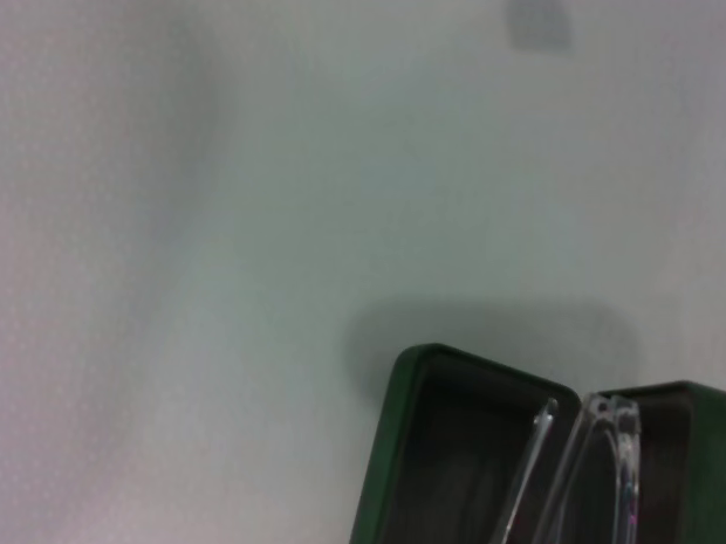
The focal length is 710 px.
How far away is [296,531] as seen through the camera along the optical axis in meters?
0.23

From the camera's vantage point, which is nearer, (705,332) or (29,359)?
(29,359)

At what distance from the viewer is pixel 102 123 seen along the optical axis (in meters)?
0.23

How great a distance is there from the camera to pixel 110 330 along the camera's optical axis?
21.9cm

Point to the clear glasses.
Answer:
(595,458)

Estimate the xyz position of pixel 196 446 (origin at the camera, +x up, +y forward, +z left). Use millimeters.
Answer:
(-54, 221, 52)

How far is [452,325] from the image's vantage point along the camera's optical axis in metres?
0.25

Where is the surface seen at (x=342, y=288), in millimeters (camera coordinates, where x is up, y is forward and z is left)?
(-6, 241, 7)

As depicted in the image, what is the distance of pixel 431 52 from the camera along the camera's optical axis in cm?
26.2

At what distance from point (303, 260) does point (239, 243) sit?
0.02m

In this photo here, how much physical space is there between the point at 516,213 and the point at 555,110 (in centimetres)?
4.5

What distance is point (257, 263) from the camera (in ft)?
0.77

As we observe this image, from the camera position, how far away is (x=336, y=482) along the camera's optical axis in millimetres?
232

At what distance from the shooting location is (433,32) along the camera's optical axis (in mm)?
263

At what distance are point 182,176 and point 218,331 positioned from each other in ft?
0.17

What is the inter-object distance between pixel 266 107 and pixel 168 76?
33 mm
